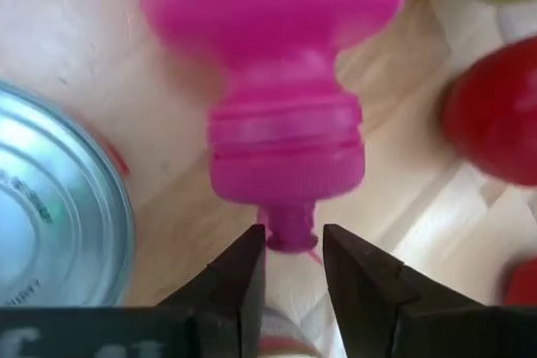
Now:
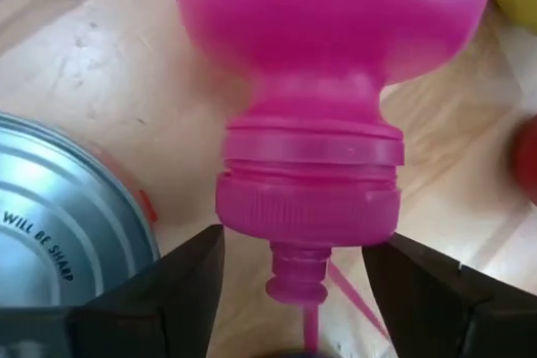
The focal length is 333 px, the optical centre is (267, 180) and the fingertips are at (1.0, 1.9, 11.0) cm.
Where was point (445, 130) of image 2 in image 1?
[375, 88]
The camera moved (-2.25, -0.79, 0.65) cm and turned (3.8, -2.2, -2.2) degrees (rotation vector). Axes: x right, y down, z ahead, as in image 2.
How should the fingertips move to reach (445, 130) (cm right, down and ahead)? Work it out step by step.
Same point in image 1: (375, 88)
Lens distortion: small
With the camera's turn undone = (375, 88) rotated by (-3.8, 2.2, 2.2) degrees = (391, 115)
Disparity in x = 391 - 445 = -54 px
Pixels from centre = 391 - 267 = 124 px
Depth = (focal length * move right - pixels from centre * move ahead) / disparity = (333 * (-2.25) - 124 * 0.65) / (-54) = (-749.25 - 80.6) / (-54) = -829.85 / (-54) = 15.4 cm
Right of the camera = (x - centre x) * depth / focal length = (445 - 267) * 15.4 / 333 = 8.2 cm
Down from the camera = (y - centre y) * depth / focal length = (130 - 180) * 15.4 / 333 = -2.3 cm
Offset = (right, down, depth) - fingertips = (8.2, -2.3, 15.4) - (1.0, 1.9, 11.0) = (7.2, -4.2, 4.4) cm
Between the fingers? no
